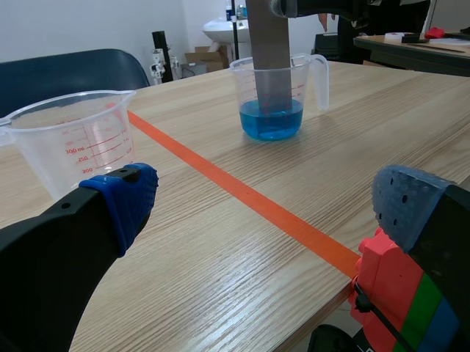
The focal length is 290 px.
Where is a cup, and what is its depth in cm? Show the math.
Location: (77, 136)
Edge pixels: (26, 160), (128, 108)
Apparent span = √((128 − 26)² + (160 − 108)²) = 114 px
Actual span ≈ 8.4 cm
Depth = focal length × actual span / apparent span = 290 × 8.4 / 114 = 21.4 cm
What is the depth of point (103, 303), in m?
0.173
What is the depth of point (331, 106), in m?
0.447
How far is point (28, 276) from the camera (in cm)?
6.3
